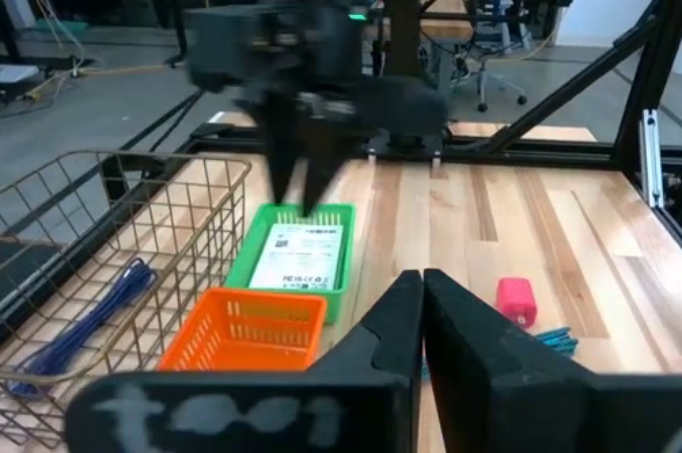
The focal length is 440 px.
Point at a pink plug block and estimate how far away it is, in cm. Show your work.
Position in the image: (514, 303)
Edges: (496, 303), (535, 303)
Size in pixels = 535 − 496 = 39 px
True size ≈ 3.8 cm
Depth = focal length × true size / size in pixels = 440 × 3.8 / 39 = 42.9 cm
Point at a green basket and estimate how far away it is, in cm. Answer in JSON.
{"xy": [333, 214], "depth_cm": 52.5}
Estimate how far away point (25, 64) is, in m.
3.718
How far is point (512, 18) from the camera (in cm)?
199.7
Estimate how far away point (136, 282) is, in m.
0.479
